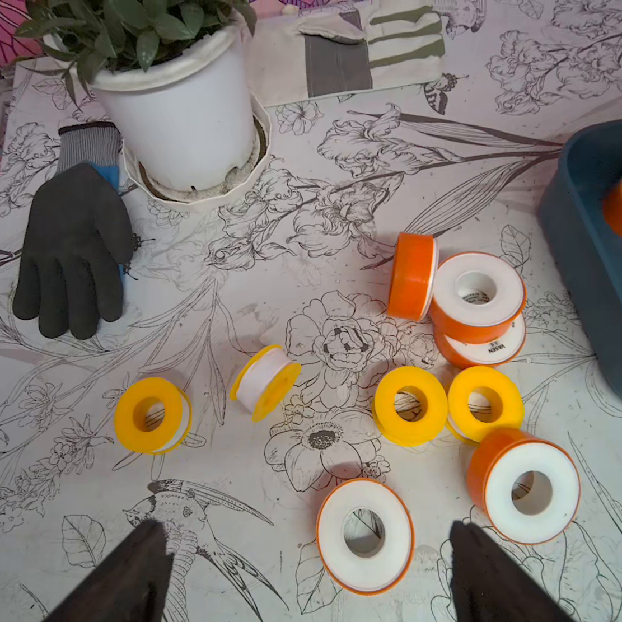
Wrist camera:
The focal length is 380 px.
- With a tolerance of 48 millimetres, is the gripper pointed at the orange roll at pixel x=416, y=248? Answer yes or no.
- no
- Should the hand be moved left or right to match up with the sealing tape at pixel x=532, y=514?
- For the sealing tape at pixel x=532, y=514, it's right.
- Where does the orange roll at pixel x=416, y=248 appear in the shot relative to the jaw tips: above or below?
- In the shot, the orange roll at pixel x=416, y=248 is above the jaw tips.
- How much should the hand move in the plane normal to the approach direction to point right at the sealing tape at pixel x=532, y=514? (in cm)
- Move the gripper 16 centimetres to the right and 14 centimetres down.
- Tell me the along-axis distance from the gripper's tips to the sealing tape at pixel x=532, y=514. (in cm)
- 12 centimetres from the fingertips.
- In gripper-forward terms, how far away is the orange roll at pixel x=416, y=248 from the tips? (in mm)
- Still 246 millimetres.
